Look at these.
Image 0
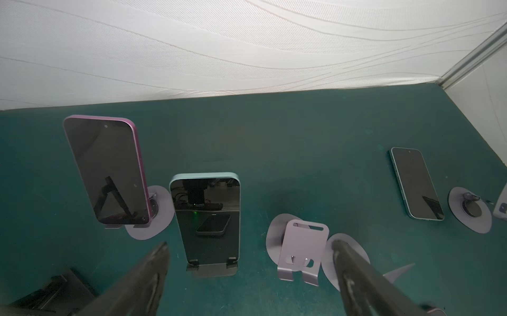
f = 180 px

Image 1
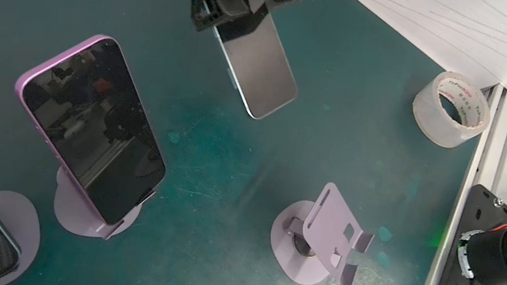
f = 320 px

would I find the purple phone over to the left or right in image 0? left
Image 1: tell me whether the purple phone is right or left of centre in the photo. left
